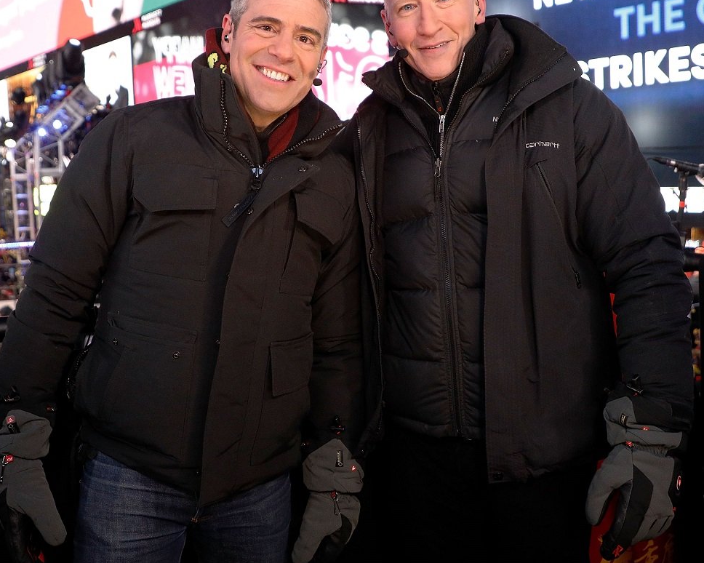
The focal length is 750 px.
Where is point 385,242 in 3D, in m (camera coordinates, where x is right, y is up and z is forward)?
(0.07, 0.09, 1.66)

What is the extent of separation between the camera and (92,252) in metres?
1.42

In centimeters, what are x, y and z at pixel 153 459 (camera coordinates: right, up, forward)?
(-37, -33, 140)

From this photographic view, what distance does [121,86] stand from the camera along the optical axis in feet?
30.3

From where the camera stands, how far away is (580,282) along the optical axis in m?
1.50

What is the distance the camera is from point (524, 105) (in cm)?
147

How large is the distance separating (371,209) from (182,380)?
1.77 feet

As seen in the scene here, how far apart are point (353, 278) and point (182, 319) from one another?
16.3 inches

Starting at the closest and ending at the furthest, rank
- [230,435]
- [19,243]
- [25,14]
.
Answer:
[230,435], [19,243], [25,14]

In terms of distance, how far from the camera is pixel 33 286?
4.59ft

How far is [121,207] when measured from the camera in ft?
4.66

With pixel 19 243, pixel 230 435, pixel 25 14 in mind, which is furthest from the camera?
pixel 25 14

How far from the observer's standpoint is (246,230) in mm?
1403

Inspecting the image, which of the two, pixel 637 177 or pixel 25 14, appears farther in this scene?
pixel 25 14

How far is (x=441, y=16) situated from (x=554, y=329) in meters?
0.71

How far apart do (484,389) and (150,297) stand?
679 millimetres

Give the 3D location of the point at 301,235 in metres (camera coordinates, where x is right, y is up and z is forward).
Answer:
(-0.10, 0.09, 1.51)

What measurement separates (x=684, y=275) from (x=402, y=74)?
74 centimetres

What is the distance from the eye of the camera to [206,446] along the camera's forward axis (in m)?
1.39

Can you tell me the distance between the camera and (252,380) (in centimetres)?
145

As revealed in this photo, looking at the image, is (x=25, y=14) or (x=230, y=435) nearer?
(x=230, y=435)

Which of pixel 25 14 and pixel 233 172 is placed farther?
pixel 25 14

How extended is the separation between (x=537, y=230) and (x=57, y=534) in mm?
1080
